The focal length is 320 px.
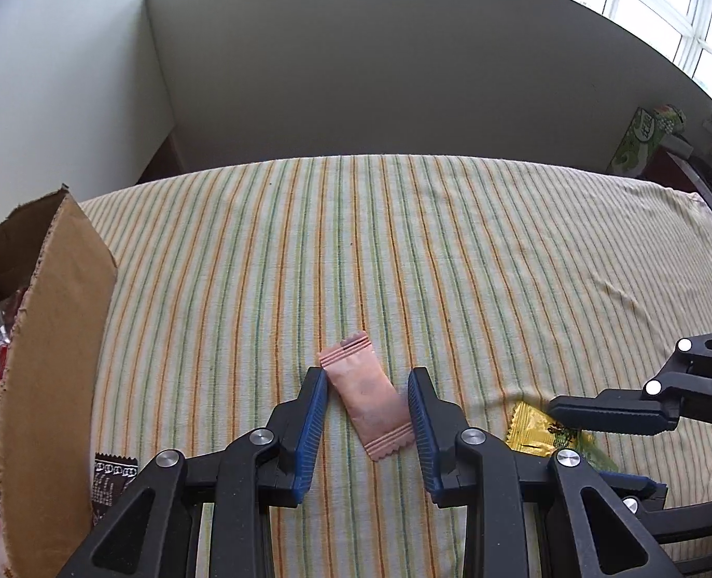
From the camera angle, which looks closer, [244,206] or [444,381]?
[444,381]

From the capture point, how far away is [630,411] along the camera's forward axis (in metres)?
0.083

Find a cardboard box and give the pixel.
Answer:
(57, 344)

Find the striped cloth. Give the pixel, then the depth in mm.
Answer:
(428, 251), 160 mm

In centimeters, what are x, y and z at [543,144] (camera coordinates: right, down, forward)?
(45.1, -35.3, 62.0)

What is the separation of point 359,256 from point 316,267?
0.022 meters

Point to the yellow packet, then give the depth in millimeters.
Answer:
(534, 427), 111 millimeters

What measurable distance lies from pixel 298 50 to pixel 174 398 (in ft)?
1.865

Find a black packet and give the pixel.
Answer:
(111, 479)

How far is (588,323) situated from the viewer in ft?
0.450

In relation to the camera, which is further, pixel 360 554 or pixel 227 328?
pixel 227 328

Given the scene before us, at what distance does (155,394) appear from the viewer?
117 mm

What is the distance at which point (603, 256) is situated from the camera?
163mm

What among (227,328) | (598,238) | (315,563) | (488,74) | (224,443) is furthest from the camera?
(488,74)

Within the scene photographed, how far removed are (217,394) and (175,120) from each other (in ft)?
2.102

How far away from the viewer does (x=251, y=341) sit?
13.3 cm

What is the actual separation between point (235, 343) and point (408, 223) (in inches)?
4.27

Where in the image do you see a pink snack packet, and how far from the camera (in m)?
[368, 395], 0.120 m

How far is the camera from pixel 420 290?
0.484ft

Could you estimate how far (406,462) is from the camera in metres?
0.106

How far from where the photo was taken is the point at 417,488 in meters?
0.100

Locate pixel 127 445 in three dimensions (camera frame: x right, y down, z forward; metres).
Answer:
(-0.104, 0.069, 0.103)
